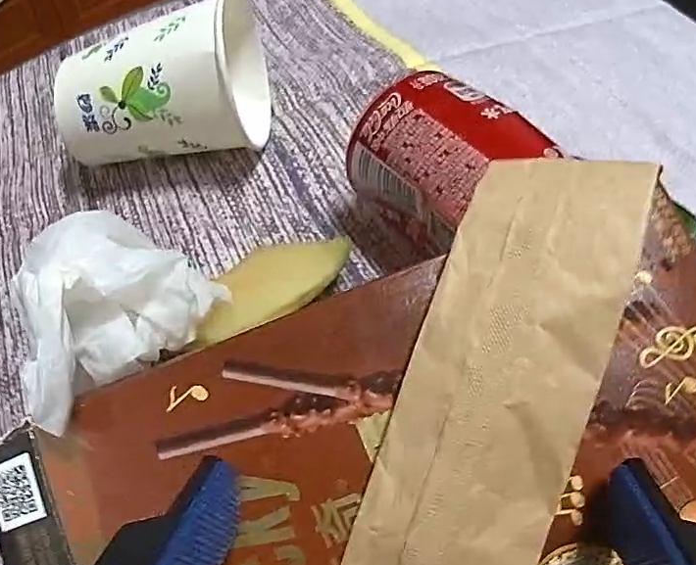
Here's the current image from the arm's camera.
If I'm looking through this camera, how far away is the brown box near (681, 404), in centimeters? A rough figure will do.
The camera is 12 centimetres from the brown box near (681, 404).
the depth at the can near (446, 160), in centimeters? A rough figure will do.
About 19 centimetres.
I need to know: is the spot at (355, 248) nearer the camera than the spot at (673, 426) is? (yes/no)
No.
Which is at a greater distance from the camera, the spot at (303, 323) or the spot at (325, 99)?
The spot at (325, 99).
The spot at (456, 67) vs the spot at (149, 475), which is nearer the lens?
The spot at (149, 475) is in front.
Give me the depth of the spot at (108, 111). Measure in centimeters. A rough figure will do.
It's roughly 26 centimetres from the lens.
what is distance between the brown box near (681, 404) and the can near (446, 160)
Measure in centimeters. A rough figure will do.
~10 centimetres
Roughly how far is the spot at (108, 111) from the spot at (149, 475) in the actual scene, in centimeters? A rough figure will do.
They're about 20 centimetres apart.
